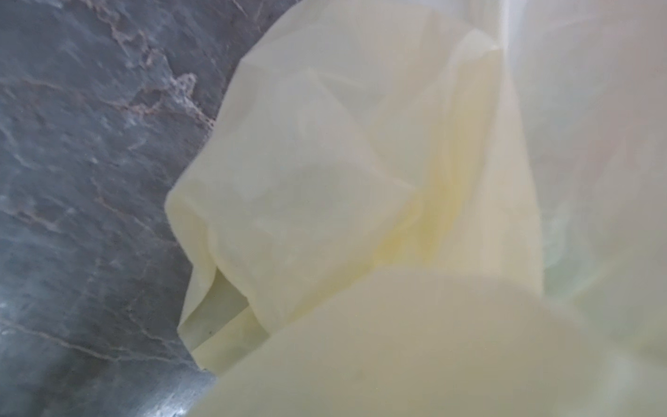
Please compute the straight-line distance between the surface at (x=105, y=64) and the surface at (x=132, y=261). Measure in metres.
Approx. 0.049m
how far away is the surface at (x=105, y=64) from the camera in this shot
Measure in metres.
Approx. 0.084m
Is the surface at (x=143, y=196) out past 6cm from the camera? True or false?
True
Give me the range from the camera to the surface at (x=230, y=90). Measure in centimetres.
Approx. 9.8cm
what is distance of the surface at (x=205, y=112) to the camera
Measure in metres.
Approx. 0.097m
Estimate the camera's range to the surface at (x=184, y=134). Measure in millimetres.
Approx. 95mm
